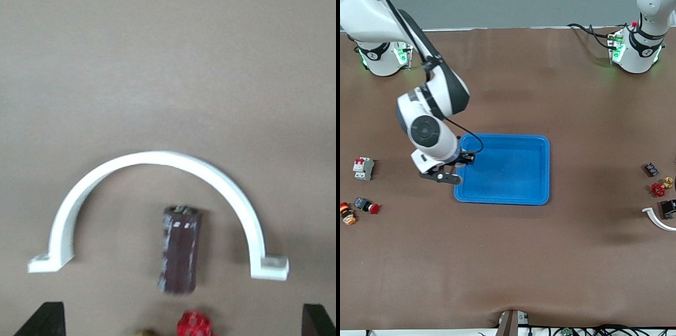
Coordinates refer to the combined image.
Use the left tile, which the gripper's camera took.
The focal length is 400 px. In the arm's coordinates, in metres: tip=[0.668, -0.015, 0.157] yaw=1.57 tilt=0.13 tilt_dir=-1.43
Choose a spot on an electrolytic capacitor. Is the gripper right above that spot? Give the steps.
Electrolytic capacitor: pixel (180, 250)
Going straight down, the gripper lands at: (221, 232)
Error right in the picture ≈ -0.026 m
Error up in the picture ≈ -0.007 m
Picture right, in the arm's axes = (cos(yaw), sin(yaw)) = (cos(1.57), sin(1.57)) = (0.001, 1.000)
Picture up, in the arm's axes = (-sin(yaw), cos(yaw)) = (-1.000, 0.001)
Move = error right × picture right + error up × picture up = -0.026 × (0.001, 1.000) + (-0.007) × (-1.000, 0.001) = (0.007, -0.026) m
Target = tip + move = (0.668, -0.015) + (0.007, -0.026) = (0.675, -0.041) m
Distance to move = √(0.007² + (-0.026)²) = 0.027 m
Lined up (within 0.02 m)? 0.027 ≥ 0.02, so no
